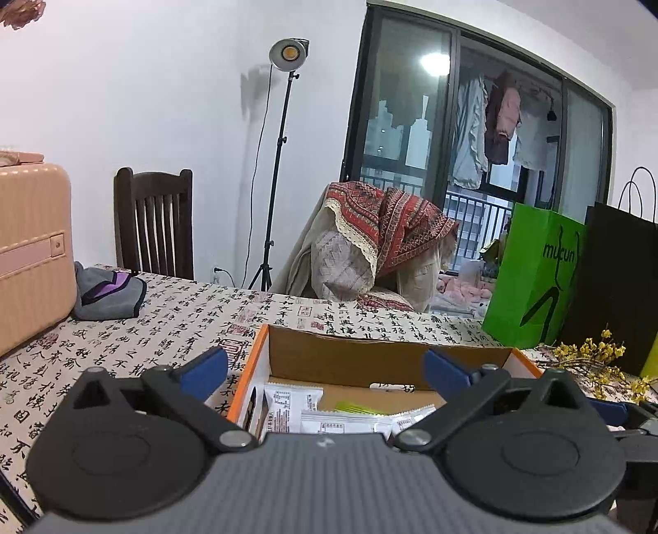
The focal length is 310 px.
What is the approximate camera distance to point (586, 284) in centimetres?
46.6

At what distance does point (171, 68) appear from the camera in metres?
0.721

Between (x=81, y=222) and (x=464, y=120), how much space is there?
2659mm

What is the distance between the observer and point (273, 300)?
0.584m

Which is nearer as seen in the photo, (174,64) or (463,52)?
(174,64)

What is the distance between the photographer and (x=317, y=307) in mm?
573

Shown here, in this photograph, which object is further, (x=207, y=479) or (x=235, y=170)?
(x=235, y=170)

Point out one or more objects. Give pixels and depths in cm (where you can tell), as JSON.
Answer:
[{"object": "grey pouch", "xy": [108, 293], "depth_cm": 43.4}, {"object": "box", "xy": [250, 369], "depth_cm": 24.8}, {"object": "pink suitcase", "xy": [33, 254]}]

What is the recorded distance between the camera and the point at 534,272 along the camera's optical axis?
457 millimetres

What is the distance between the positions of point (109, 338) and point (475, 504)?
456 millimetres

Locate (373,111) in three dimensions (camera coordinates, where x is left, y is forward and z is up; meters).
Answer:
(-0.308, 1.805, 1.062)

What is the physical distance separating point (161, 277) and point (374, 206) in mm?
793

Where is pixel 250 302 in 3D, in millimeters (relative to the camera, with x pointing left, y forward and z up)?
(140, 557, -53)

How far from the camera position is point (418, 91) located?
1742 millimetres

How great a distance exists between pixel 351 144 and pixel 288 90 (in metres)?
0.534

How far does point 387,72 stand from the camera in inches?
66.76

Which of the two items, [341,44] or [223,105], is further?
[341,44]

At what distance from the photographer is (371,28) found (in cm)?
155.4
